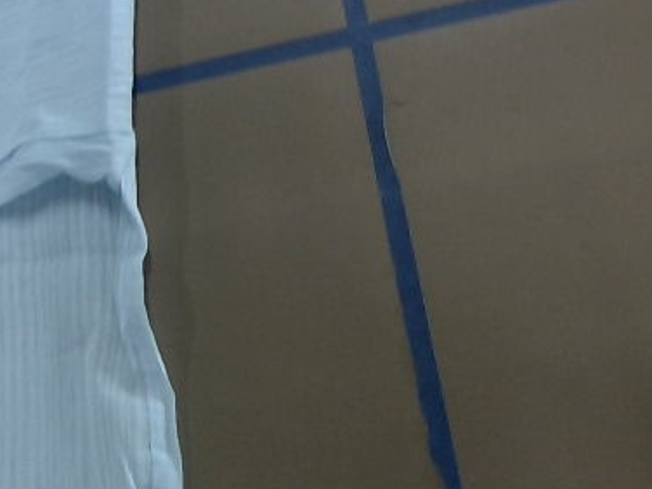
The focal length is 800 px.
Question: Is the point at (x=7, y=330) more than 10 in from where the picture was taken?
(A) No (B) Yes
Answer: B

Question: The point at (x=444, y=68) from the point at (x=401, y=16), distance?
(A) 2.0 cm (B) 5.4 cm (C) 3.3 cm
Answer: C

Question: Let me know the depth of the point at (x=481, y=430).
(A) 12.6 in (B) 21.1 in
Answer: A

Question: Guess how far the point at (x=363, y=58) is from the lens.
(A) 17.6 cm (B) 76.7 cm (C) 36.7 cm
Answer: C

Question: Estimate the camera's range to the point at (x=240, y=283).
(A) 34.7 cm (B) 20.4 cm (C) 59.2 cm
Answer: A

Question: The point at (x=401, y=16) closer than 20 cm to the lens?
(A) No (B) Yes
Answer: A

